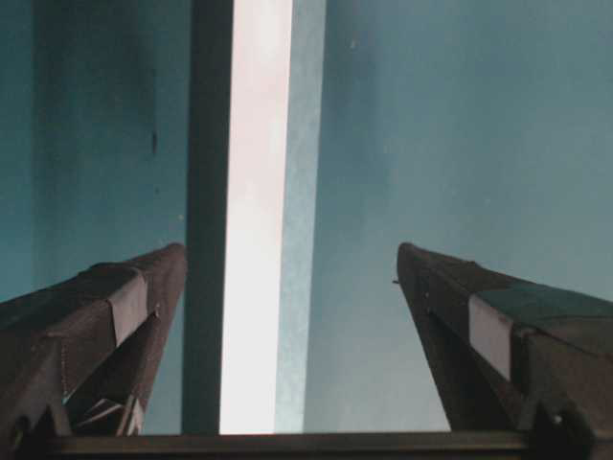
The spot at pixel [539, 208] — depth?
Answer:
21.3 cm.
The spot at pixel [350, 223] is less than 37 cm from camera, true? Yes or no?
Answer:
Yes.
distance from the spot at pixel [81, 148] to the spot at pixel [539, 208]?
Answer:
15.6 cm.
